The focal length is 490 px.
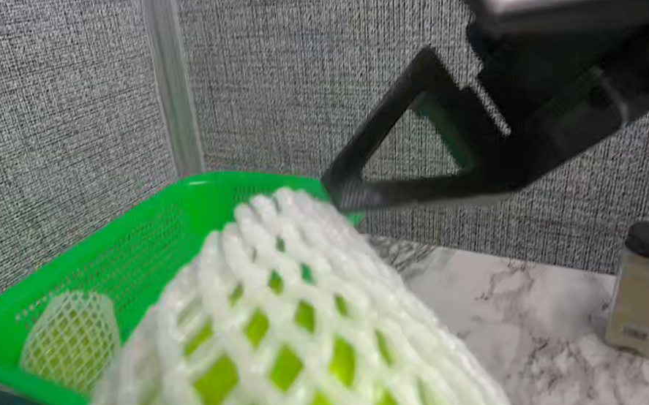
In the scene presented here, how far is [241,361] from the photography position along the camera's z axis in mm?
62

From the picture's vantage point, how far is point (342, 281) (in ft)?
0.24

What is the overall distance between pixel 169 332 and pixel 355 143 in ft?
0.42

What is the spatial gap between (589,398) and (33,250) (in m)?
0.64

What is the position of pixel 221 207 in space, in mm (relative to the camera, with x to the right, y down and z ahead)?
(-139, 8, 644)

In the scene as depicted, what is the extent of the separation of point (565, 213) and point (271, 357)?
2.127ft

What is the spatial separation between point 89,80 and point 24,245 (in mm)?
234

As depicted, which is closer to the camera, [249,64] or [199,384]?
[199,384]

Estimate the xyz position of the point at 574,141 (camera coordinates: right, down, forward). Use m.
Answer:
(0.077, -0.017, 0.161)

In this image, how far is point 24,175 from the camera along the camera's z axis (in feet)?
1.99

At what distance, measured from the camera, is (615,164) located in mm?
591

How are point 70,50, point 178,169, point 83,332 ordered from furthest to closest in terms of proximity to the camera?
point 178,169 → point 70,50 → point 83,332

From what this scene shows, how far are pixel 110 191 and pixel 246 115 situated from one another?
0.782 ft

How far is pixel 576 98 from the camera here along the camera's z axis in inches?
6.11

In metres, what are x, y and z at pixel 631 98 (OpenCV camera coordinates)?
(0.087, -0.028, 0.149)

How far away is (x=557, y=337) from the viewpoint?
47.7 cm

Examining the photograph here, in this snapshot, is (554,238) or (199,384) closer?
(199,384)

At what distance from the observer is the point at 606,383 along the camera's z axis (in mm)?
427

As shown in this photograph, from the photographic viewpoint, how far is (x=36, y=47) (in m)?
0.61

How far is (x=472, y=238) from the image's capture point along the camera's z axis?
69.9cm

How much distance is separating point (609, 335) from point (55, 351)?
0.48 m

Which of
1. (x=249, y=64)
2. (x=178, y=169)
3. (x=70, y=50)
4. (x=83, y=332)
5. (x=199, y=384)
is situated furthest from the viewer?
(x=178, y=169)

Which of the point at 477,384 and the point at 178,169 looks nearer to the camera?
the point at 477,384
